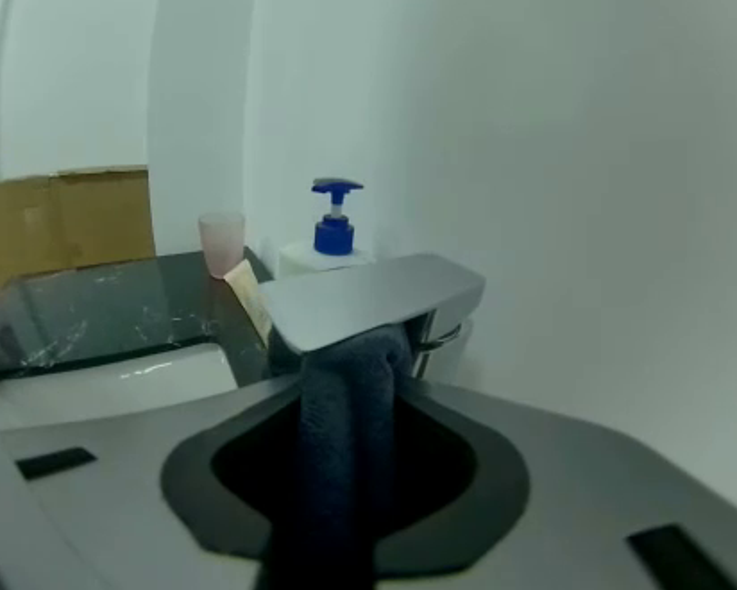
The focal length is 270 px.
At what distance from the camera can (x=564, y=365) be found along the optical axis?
152 mm

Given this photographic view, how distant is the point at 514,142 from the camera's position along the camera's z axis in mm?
137

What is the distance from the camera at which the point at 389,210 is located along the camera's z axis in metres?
0.230

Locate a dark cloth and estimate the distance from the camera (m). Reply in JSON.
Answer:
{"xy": [338, 465], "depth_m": 0.081}

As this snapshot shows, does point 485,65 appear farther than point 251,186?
No

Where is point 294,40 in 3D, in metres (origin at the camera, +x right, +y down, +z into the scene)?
(-0.101, -0.358, 0.269)

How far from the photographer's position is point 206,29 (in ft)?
1.025

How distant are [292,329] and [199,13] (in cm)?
65.0

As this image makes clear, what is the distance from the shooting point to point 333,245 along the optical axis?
19.3cm

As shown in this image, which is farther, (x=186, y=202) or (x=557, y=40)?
(x=186, y=202)

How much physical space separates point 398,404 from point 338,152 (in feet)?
0.845

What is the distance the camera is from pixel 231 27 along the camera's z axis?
33.6 centimetres

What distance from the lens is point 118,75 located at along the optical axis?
0.410m

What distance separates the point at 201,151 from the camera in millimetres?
438

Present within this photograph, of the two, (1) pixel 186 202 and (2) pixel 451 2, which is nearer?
(2) pixel 451 2

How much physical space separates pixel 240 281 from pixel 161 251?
0.898ft

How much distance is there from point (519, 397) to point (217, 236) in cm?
43.0

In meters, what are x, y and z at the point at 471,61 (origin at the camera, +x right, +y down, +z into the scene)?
(0.073, -0.151, 0.134)
